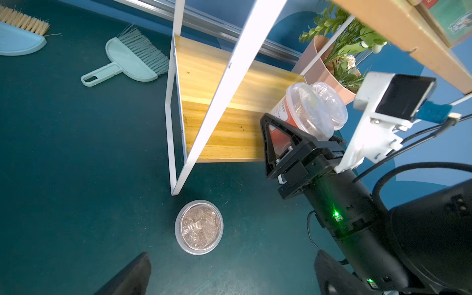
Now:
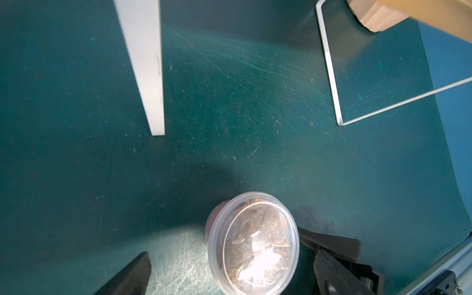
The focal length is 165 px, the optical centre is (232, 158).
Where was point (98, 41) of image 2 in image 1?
[150, 148]
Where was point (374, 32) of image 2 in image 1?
hidden
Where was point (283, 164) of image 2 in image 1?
[245, 208]
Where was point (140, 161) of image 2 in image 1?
[166, 207]
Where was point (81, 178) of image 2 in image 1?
[137, 216]
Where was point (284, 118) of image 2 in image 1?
[245, 180]
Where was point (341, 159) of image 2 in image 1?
[284, 204]
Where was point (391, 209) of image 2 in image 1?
[324, 238]
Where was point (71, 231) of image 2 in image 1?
[130, 244]
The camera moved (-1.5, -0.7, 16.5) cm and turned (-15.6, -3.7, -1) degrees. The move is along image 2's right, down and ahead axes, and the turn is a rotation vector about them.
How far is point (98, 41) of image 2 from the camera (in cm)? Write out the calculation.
In image 1: (150, 148)
Lens distortion: small, but non-square pixels can throw off triangulation
Depth ≈ 15.6 cm
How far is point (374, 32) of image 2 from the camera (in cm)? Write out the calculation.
In image 1: hidden, so can't triangulate
Depth ≈ 33.7 cm
